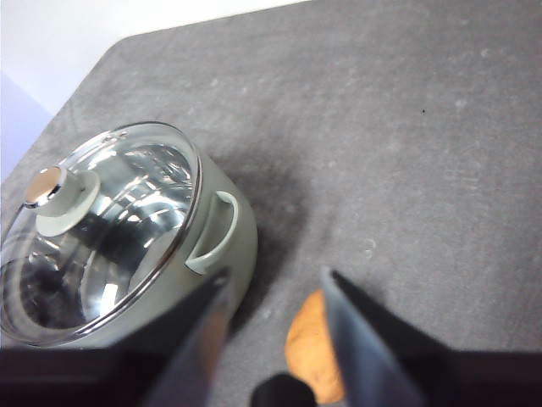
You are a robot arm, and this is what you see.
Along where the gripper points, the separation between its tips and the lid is 11.6 inches.
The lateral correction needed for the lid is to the left.
